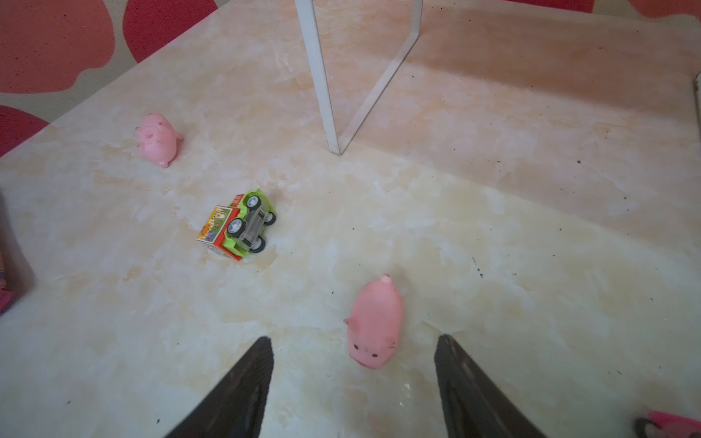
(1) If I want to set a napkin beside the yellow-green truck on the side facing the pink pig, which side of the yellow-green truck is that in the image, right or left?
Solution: Right.
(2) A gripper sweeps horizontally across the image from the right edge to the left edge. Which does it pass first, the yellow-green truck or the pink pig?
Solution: The pink pig.
